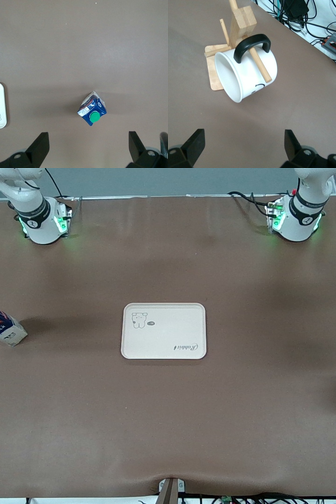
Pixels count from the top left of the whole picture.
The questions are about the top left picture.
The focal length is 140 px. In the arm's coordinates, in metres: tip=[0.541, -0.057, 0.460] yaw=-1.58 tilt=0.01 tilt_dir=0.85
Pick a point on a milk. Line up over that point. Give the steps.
Milk: pixel (91, 112)
Going straight down, the gripper lands at: (95, 86)
Error right in the image ≈ -0.008 m
Error up in the image ≈ -0.062 m
Image right, in the arm's axes = (cos(yaw), sin(yaw)) = (cos(-1.58), sin(-1.58)) = (-0.009, -1.000)
Image up, in the arm's axes = (-sin(yaw), cos(yaw)) = (1.000, -0.009)
Move = error right * image right + error up * image up = -0.008 * (-0.009, -1.000) + (-0.062) * (1.000, -0.009) = (-0.062, 0.009) m
New position = tip + move = (0.541, -0.057) + (-0.062, 0.009) = (0.479, -0.048) m
Distance to move = sqrt((-0.062)^2 + 0.009^2) = 0.063 m
Already lined up (within 0.02 m)? 0.063 >= 0.02, so no
